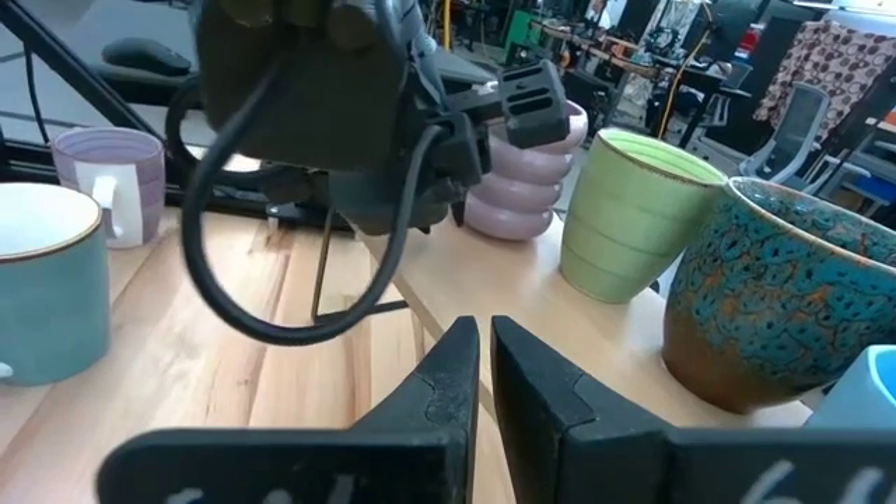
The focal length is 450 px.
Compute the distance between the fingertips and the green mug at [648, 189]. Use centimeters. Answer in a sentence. The green mug at [648, 189] is located 19.9cm from the end effector's fingertips.
